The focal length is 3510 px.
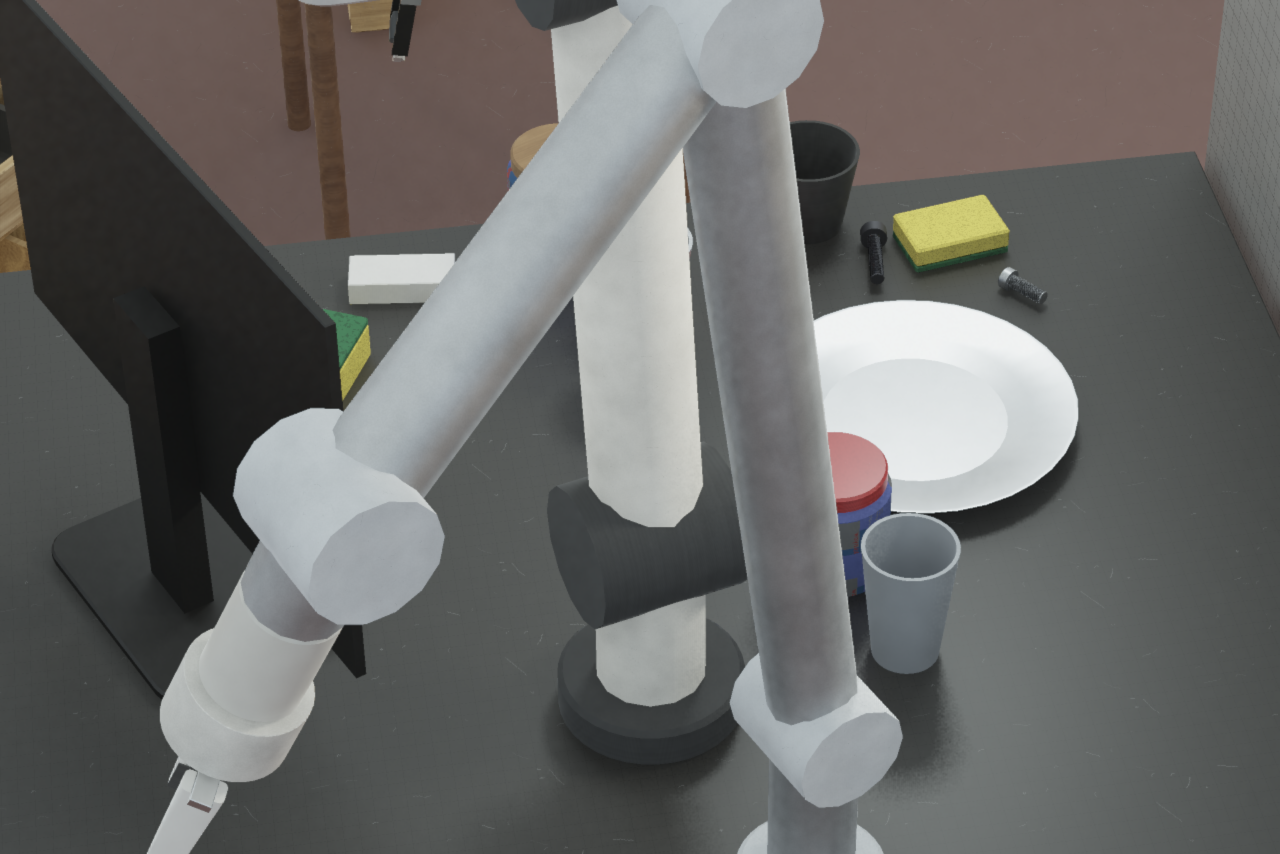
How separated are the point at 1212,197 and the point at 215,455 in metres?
0.979

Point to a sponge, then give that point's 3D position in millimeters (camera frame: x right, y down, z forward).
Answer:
(950, 233), at (263, -164, 2976)

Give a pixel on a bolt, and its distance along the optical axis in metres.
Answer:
(1021,285), 2.939 metres

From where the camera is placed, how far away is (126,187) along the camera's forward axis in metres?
2.481

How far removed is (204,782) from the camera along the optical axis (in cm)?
195.2

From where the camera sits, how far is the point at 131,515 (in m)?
2.741

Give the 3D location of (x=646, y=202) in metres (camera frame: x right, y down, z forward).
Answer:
(0.004, -0.146, 2.289)

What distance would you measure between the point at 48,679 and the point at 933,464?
712mm

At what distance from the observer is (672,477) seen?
2.417m

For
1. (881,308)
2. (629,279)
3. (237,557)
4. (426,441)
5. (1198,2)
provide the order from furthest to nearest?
(1198,2), (881,308), (237,557), (629,279), (426,441)

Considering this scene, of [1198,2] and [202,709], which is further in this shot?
[1198,2]

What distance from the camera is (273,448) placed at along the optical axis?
6.055 feet

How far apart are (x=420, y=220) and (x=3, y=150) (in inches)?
19.77

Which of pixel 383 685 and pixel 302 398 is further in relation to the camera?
pixel 383 685

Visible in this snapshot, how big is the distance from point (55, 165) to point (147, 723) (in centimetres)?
41.8

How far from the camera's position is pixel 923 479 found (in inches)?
109.14

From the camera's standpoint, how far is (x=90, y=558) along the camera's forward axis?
8.874ft

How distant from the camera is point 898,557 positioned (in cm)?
261.2

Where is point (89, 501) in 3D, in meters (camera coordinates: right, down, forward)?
(-0.434, 0.059, 2.769)
